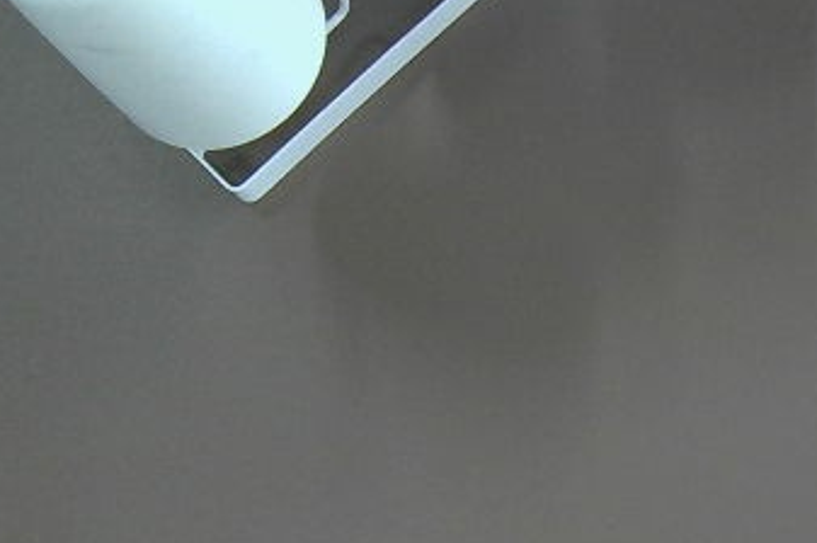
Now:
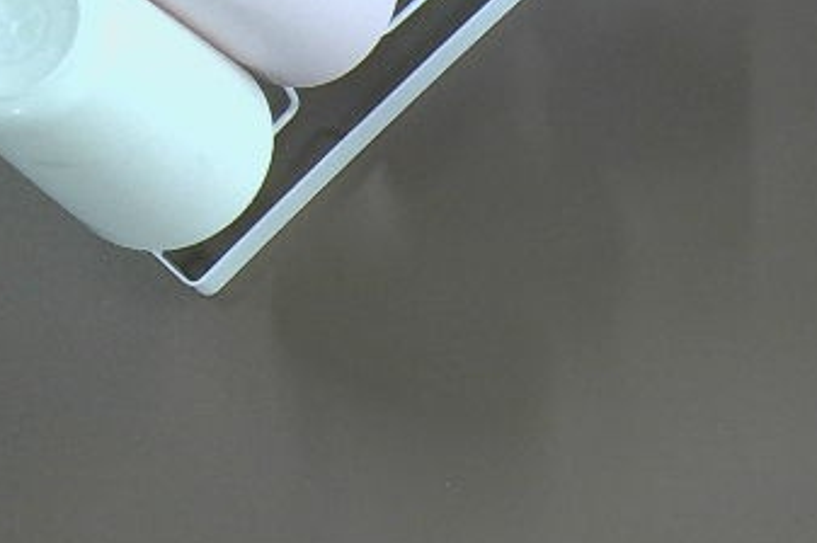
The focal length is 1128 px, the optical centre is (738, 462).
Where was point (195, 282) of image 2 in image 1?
[235, 187]
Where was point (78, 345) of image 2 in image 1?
[114, 248]
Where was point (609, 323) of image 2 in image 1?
[660, 252]
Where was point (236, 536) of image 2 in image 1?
[270, 452]
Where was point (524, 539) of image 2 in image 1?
[564, 470]
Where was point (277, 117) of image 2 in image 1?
[329, 17]
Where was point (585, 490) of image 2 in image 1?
[628, 423]
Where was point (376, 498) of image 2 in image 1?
[414, 420]
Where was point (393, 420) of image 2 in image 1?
[435, 341]
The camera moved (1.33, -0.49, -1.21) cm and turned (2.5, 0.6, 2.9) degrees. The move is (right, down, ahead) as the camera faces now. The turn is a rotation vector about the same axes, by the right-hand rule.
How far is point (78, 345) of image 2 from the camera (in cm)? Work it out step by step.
Match in image 1: (114, 248)
Lens distortion: small
Without the rotation = (114, 248) rotated by (-2.5, -0.6, -2.9) degrees = (94, 329)
Disparity in x = 94 - 78 = 16 px
Pixels from centre = 94 - 738 = -644 px
Depth = (focal length * move right - pixels from centre * move ahead) / disparity = (1128 * 1.33 - (-644) * (-1.21)) / 16 = (1500.24 - 779.24) / 16 = 721 / 16 = 45.1 cm
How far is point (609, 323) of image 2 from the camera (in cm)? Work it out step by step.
Match in image 1: (660, 252)
Lens distortion: small
Without the rotation = (660, 252) rotated by (-2.5, -0.6, -2.9) degrees = (639, 307)
Disparity in x = 639 - 609 = 30 px
Pixels from centre = 639 - 738 = -99 px
Depth = (focal length * move right - pixels from centre * move ahead) / disparity = (1128 * 1.33 - (-99) * (-1.21)) / 30 = (1500.24 - 119.79) / 30 = 1380.45 / 30 = 46.0 cm
